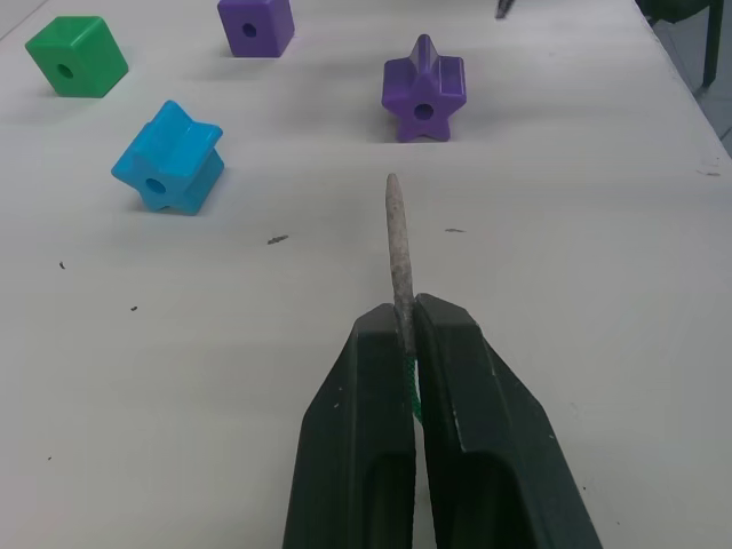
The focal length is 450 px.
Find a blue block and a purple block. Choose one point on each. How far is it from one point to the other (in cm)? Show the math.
Blue block: at (172, 162), depth ≈ 14.5 cm
Purple block: at (423, 82), depth ≈ 15.6 cm
Offset across the image ≈ 8.8 cm
Depth offset = 15.6 − 14.5 = 1.1 cm
Straight-line distance = √(offset across the image² + depth offset²) = √(8.8² + 1.1²) = 8.9 cm
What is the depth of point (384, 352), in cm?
7.3
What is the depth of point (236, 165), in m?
0.17
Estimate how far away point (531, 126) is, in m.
0.17
